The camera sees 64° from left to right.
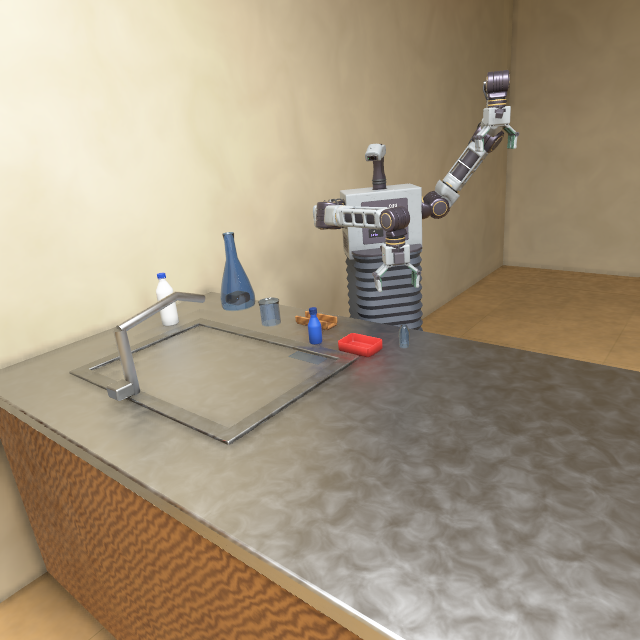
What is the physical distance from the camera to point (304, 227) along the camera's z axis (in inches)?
120.51

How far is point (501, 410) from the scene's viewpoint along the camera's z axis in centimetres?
132.6

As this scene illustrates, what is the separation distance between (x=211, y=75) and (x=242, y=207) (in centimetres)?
62.5

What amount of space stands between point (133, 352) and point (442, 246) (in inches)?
128.84

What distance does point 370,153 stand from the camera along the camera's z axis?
219.1 centimetres

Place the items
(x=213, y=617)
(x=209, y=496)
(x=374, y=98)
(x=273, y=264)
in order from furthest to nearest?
(x=374, y=98) > (x=273, y=264) > (x=213, y=617) > (x=209, y=496)

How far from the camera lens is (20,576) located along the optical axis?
2.048 meters

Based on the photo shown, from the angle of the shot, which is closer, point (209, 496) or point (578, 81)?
point (209, 496)

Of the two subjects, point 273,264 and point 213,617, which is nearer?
point 213,617

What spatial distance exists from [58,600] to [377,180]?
214.7 cm

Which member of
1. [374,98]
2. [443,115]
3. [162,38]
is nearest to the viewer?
[162,38]

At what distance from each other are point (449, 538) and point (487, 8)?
4906 mm

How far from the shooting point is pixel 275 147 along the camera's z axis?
109.22 inches

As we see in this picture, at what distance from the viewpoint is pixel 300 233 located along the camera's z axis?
119.73 inches

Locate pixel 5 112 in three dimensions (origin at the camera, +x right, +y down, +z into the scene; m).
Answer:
(-1.076, -0.710, 1.758)

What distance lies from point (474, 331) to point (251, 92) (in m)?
2.517

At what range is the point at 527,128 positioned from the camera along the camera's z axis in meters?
5.198

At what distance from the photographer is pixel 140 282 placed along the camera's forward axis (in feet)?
7.425

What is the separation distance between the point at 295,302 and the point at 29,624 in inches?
76.95

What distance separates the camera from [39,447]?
162.8 centimetres

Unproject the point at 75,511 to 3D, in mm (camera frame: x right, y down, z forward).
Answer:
(-766, 600, 1610)

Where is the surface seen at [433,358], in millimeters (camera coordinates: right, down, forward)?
(364, 123, 1648)

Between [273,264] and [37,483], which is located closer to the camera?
[37,483]
